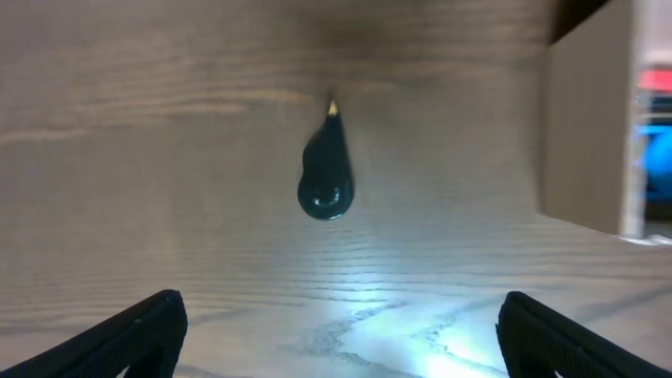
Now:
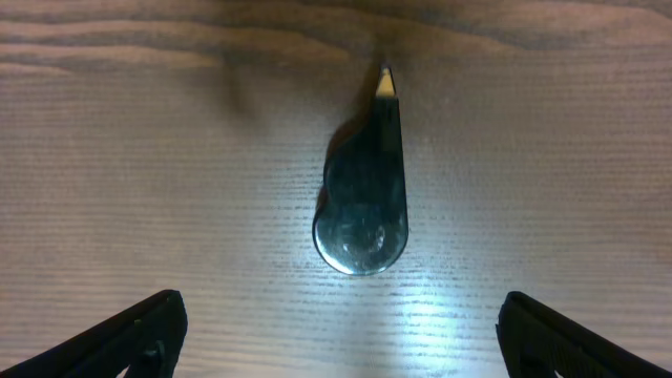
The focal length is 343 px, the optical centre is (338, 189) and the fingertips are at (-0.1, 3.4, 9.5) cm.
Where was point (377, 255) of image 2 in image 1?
[336, 206]
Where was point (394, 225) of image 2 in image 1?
[343, 185]
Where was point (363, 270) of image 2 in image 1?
[328, 216]
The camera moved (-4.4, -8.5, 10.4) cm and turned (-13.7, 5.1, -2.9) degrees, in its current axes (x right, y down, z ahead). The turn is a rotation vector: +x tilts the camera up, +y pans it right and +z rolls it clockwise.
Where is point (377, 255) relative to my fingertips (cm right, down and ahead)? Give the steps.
Match in image 1: (336, 206)
Lens distortion: small
Corrected for the turn = (336, 206) rotated by (13.7, -5.1, 2.9) degrees = (306, 122)
Disparity in y = 122 - 255 = -133 px
Pixels from centre = 122 - 189 = -67 px
Depth = (focal length × move down - pixels from centre × move ahead) / disparity = (343 × (-8.5) - (-67) × 10.4) / (-133) = (-2915.5 - (-696.8)) / (-133) = -2218.7 / (-133) = 16.7 cm
Right of the camera = (x - centre x) × depth / focal length = (377 - 338) × 16.7 / 343 = 1.9 cm
Down from the camera = (y - centre y) × depth / focal length = (255 - 189) × 16.7 / 343 = 3.2 cm
Offset = (right, down, depth) - fingertips = (1.9, 3.2, 16.7) - (-0.1, 3.4, 9.5) = (2.0, -0.2, 7.2) cm
Would closing now pinch that exact spot? no
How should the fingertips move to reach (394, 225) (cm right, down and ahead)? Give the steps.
Match in image 1: (343, 185)
Lens distortion: small
Corrected for the turn = (343, 185) rotated by (13.7, -5.1, 2.9) degrees = (314, 100)
Disparity in y = 100 - 225 = -125 px
Pixels from centre = 100 - 189 = -89 px
Depth = (focal length × move down - pixels from centre × move ahead) / disparity = (343 × (-8.5) - (-89) × 10.4) / (-125) = (-2915.5 - (-925.6)) / (-125) = -1989.9 / (-125) = 15.9 cm
Right of the camera = (x - centre x) × depth / focal length = (394 - 338) × 15.9 / 343 = 2.6 cm
Down from the camera = (y - centre y) × depth / focal length = (225 - 189) × 15.9 / 343 = 1.7 cm
Offset = (right, down, depth) - fingertips = (2.6, 1.7, 15.9) - (-0.1, 3.4, 9.5) = (2.7, -1.7, 6.4) cm
Would closing now pinch that exact spot? no
